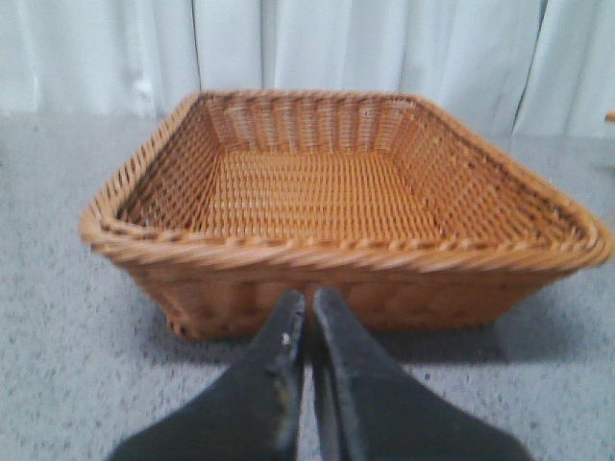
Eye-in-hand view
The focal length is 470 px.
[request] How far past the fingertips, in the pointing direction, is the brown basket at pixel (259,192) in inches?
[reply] 10.8
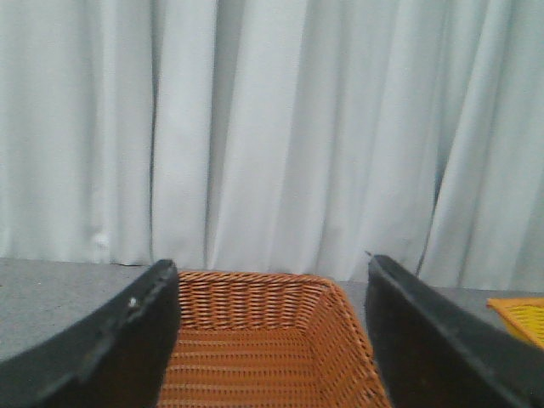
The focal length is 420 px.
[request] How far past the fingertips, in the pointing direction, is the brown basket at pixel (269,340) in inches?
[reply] 11.6
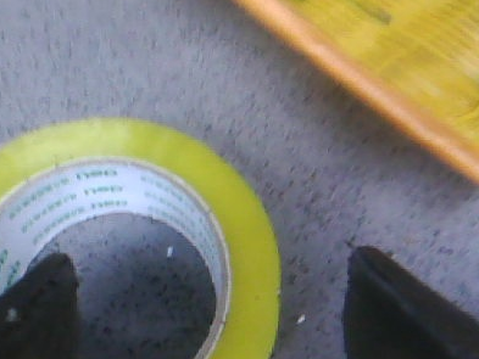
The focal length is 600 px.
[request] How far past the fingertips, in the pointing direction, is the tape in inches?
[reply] 3.5
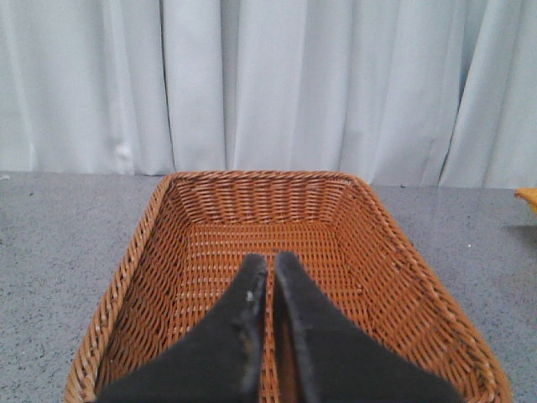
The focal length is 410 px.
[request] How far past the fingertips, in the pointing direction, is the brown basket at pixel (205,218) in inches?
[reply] 14.1
